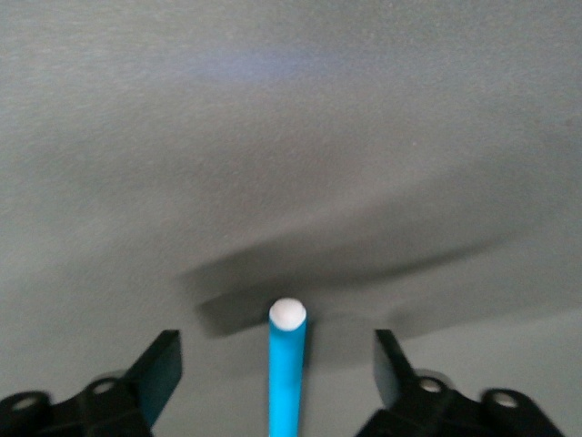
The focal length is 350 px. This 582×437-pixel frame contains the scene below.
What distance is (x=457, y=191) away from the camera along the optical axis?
12.1 cm

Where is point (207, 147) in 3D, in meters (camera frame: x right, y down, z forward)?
(-0.028, -0.024, 0.115)

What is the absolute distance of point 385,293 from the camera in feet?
0.469

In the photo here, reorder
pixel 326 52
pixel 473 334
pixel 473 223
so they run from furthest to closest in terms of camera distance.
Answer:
1. pixel 473 334
2. pixel 473 223
3. pixel 326 52

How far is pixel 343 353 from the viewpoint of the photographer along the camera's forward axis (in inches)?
6.31

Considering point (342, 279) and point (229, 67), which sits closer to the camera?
point (229, 67)

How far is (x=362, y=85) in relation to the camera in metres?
0.105

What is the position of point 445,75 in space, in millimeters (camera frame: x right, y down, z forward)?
(45, -43, 103)

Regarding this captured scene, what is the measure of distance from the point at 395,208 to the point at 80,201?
11.2 cm

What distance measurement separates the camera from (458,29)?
0.097 metres

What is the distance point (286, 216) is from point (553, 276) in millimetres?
108

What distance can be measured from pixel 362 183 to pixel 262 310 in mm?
69

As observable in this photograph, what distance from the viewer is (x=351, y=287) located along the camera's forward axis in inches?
5.58

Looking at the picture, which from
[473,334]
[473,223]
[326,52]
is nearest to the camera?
[326,52]

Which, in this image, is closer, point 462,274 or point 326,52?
point 326,52

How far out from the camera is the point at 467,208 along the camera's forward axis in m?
0.124

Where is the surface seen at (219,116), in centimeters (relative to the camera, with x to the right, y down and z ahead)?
(-2.3, -3.2, 11.0)

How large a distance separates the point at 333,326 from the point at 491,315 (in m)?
0.067

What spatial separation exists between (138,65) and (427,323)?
14.5cm

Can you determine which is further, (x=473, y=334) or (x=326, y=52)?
(x=473, y=334)

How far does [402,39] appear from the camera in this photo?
99 millimetres

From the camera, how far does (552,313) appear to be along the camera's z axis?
0.147m

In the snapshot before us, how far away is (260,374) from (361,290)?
0.068 m
